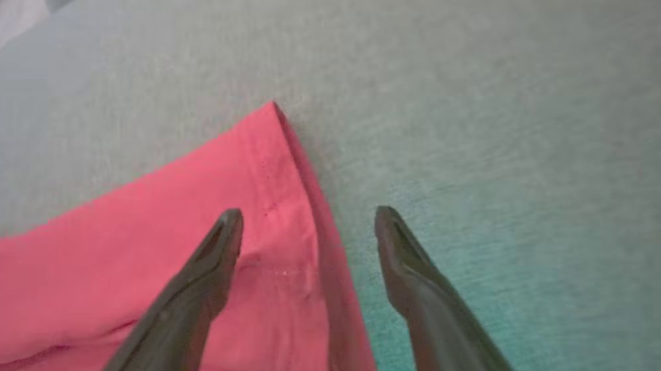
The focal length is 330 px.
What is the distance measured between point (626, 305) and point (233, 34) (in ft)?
0.701

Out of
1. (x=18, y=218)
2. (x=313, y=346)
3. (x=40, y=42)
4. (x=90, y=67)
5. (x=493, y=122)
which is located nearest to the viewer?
(x=313, y=346)

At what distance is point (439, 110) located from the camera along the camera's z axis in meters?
0.143

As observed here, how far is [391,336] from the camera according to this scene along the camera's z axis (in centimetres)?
11.5

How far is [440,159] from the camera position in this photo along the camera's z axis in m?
0.135

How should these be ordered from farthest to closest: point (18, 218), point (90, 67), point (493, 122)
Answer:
point (90, 67), point (18, 218), point (493, 122)

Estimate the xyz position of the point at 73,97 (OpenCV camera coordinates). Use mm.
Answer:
(-171, -60, 203)

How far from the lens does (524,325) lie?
11.3cm

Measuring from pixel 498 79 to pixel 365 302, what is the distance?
0.350 feet

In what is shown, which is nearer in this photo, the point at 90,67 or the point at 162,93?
the point at 162,93

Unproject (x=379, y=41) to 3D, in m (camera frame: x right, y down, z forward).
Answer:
(0.024, -0.070, 0.162)

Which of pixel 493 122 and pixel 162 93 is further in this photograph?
pixel 162 93

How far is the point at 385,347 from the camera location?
113mm

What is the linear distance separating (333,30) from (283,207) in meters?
0.101

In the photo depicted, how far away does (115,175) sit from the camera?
0.167 m

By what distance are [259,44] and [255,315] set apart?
141mm

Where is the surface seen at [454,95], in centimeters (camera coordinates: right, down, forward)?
(5.2, -3.8, 14.4)

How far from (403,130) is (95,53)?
22.3 centimetres

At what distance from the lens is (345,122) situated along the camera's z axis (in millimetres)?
150

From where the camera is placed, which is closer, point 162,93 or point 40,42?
point 162,93

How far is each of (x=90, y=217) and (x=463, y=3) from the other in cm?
20.7

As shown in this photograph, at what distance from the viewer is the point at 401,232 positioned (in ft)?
0.314

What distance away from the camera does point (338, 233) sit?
12.7 cm
